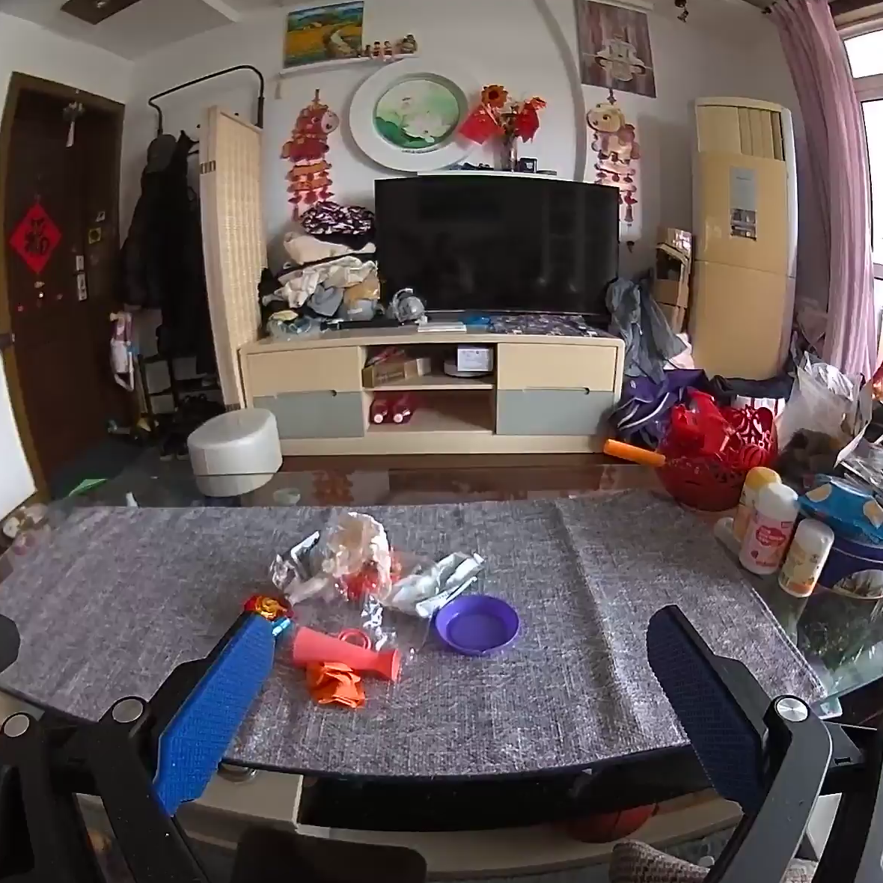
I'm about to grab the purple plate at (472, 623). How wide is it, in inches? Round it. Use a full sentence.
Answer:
To fit around the purple plate at (472, 623), the fingers should spread 3 in.
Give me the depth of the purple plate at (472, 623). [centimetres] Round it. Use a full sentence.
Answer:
The distance between the lens and the purple plate at (472, 623) is 42 cm.
